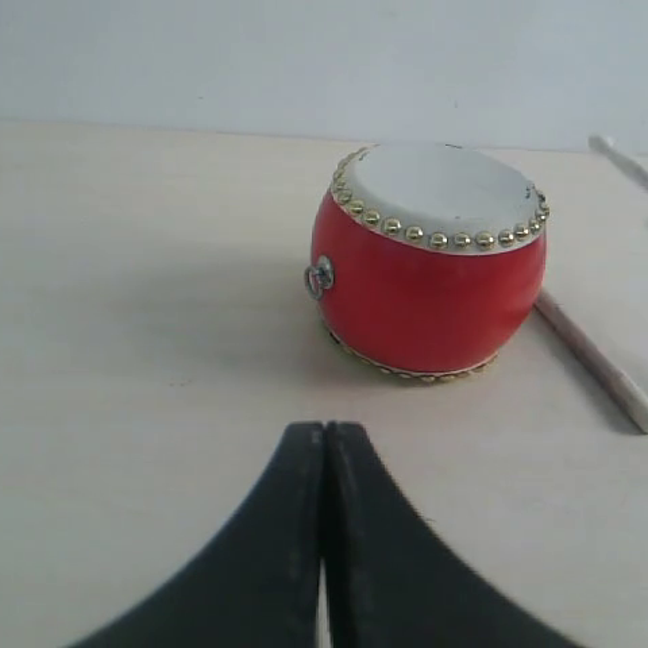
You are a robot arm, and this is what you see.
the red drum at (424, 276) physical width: 0.133 m.
